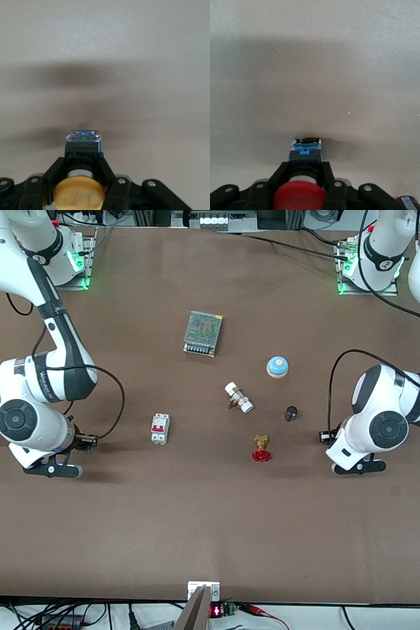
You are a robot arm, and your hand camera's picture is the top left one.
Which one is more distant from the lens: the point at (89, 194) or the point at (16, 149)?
the point at (16, 149)
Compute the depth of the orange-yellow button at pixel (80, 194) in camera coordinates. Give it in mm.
about 119mm
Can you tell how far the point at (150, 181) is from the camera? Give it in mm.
about 112mm
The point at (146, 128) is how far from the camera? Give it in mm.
about 240mm
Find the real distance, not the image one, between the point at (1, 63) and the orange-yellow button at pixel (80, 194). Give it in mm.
about 171mm
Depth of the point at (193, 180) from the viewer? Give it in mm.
about 276mm
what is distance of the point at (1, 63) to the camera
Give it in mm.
about 193mm
